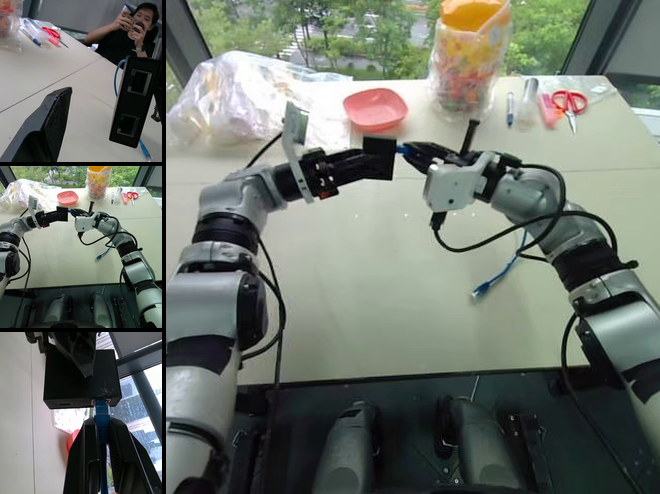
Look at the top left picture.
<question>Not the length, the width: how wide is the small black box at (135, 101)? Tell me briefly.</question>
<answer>Just about 2.2 cm.</answer>
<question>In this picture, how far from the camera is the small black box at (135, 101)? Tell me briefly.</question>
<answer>Close to 9.1 cm.</answer>
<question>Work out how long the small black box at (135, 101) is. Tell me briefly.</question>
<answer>6.3 cm end to end.</answer>
